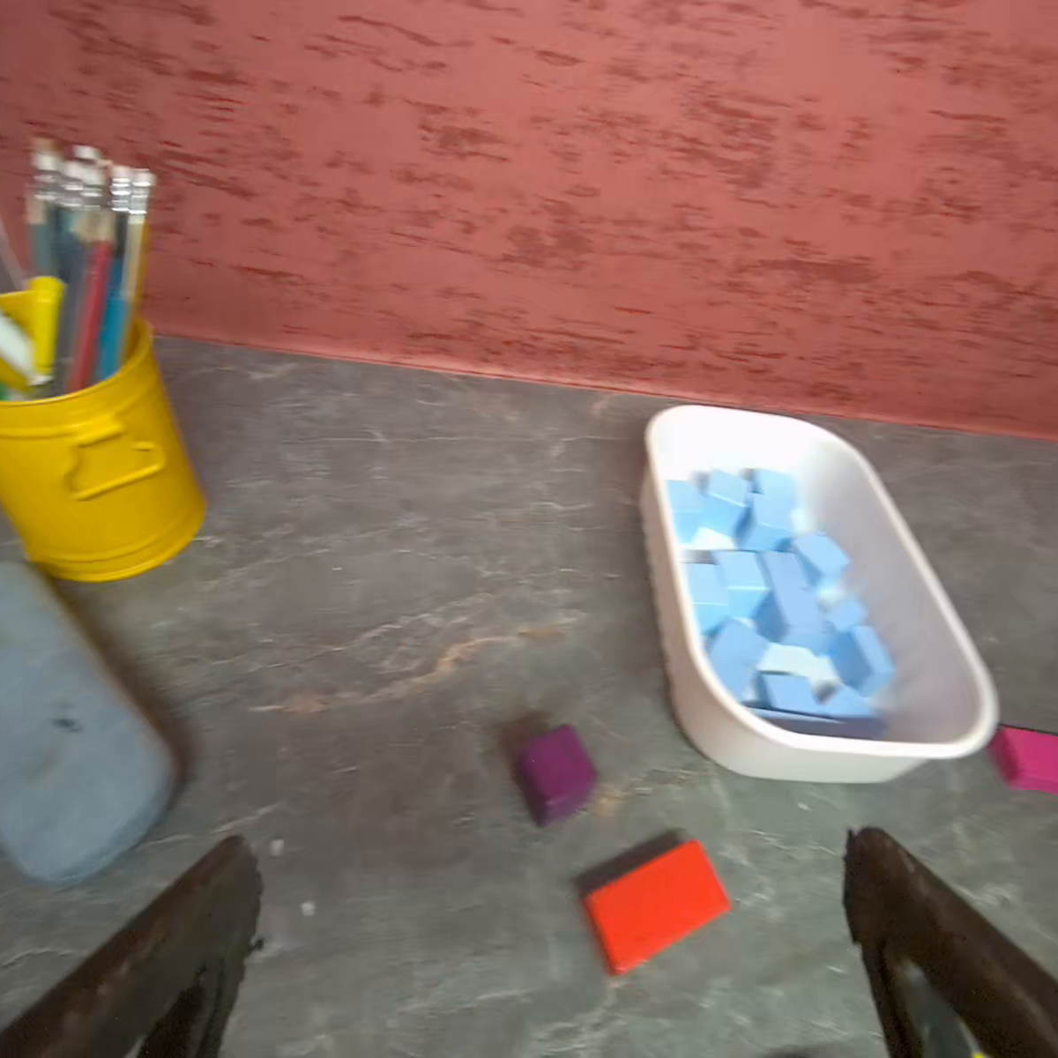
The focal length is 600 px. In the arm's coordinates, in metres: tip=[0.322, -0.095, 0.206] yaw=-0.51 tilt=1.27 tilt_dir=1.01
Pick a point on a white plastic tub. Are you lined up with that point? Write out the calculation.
White plastic tub: at (937, 707)
Going straight down, the gripper lands at: (464, 1046)
Offset right in the image ≈ 0.244 m
Offset up in the image ≈ 0.137 m
Image right, in the arm's axes = (cos(yaw), sin(yaw)) = (cos(-0.51), sin(-0.51)) = (0.873, -0.488)
Image up, in the arm's axes = (-sin(yaw), cos(yaw)) = (0.488, 0.873)
Move = offset right · image right + offset up · image up = 0.244 · (0.873, -0.488) + 0.137 · (0.488, 0.873) = (0.280, 0.001) m
Target = tip + move = (0.322, -0.095) + (0.280, 0.001) = (0.602, -0.094) m
Length of the move = √(0.280² + 0.001²) = 0.280 m
Lined up (within 0.02 m)? 0.280 ≥ 0.02, so no
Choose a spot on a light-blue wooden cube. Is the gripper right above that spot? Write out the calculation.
Light-blue wooden cube: at (737, 563)
Going straight down, the gripper lands at: (464, 1046)
Offset right in the image ≈ 0.149 m
Offset up in the image ≈ 0.225 m
Image right, in the arm's axes = (cos(yaw), sin(yaw)) = (cos(-0.51), sin(-0.51)) = (0.873, -0.488)
Image up, in the arm's axes = (-sin(yaw), cos(yaw)) = (0.488, 0.873)
Move = offset right · image right + offset up · image up = 0.149 · (0.873, -0.488) + 0.225 · (0.488, 0.873) = (0.240, 0.124) m
Target = tip + move = (0.322, -0.095) + (0.240, 0.124) = (0.562, 0.029) m
Length of the move = √(0.240² + 0.124²) = 0.270 m
Lined up (within 0.02 m)? 0.270 ≥ 0.02, so no
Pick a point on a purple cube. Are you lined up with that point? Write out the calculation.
Purple cube: at (555, 769)
Going straight down, the gripper lands at: (464, 1046)
Offset right in the image ≈ 0.031 m
Offset up in the image ≈ 0.093 m
Image right, in the arm's axes = (cos(yaw), sin(yaw)) = (cos(-0.51), sin(-0.51)) = (0.873, -0.488)
Image up, in the arm's axes = (-sin(yaw), cos(yaw)) = (0.488, 0.873)
Move = offset right · image right + offset up · image up = 0.031 · (0.873, -0.488) + 0.093 · (0.488, 0.873) = (0.072, 0.066) m
Target = tip + move = (0.322, -0.095) + (0.072, 0.066) = (0.394, -0.029) m
Length of the move = √(0.072² + 0.066²) = 0.098 m
Lined up (within 0.02 m)? 0.098 ≥ 0.02, so no
